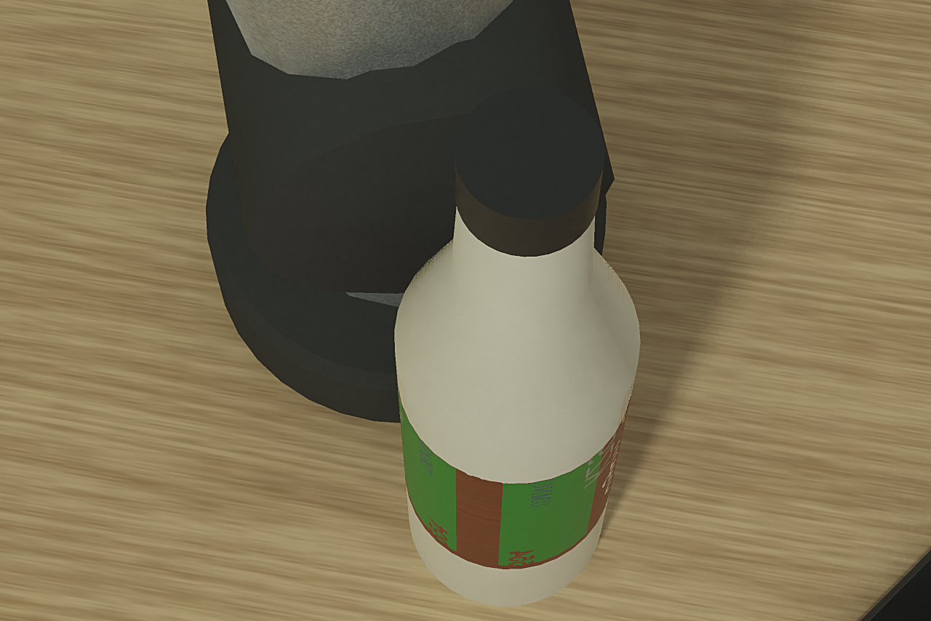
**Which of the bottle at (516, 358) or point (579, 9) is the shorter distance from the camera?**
bottle at (516, 358)

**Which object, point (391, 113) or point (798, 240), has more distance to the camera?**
point (798, 240)

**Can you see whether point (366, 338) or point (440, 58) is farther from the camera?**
point (366, 338)

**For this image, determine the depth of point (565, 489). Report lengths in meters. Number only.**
0.488

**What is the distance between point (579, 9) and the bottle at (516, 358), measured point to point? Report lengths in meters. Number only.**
0.265

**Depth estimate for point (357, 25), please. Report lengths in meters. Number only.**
0.436

